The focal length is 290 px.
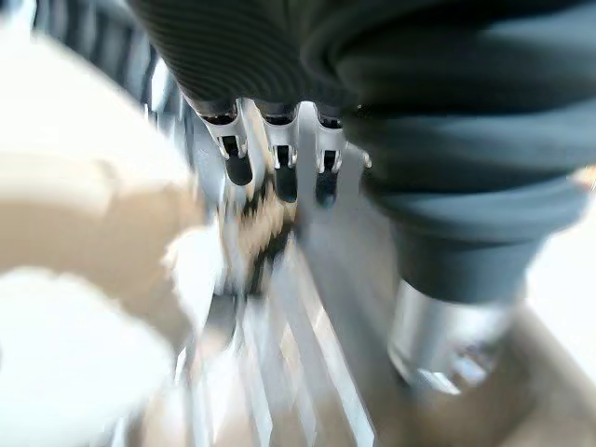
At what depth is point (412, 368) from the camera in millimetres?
94

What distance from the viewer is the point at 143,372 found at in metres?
0.147

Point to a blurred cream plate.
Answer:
[84, 213]

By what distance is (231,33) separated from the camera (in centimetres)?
6.3

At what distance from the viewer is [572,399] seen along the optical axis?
0.139 meters

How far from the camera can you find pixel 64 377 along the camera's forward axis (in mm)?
124

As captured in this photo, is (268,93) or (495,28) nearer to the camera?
(495,28)

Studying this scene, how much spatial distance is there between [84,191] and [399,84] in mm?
176

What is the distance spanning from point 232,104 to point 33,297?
11.7 centimetres

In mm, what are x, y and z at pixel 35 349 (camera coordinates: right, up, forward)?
(-110, -45, 118)

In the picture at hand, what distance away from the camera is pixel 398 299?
8.7cm

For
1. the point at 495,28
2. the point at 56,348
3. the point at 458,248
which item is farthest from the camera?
the point at 56,348

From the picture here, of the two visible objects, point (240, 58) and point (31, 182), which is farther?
point (31, 182)

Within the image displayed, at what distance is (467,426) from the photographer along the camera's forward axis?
15.1 cm

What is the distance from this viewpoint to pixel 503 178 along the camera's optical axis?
0.175ft

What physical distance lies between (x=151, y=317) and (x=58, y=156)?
10.1 centimetres

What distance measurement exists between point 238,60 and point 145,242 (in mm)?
136

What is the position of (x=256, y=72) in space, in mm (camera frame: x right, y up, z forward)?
(-12, 44, 76)
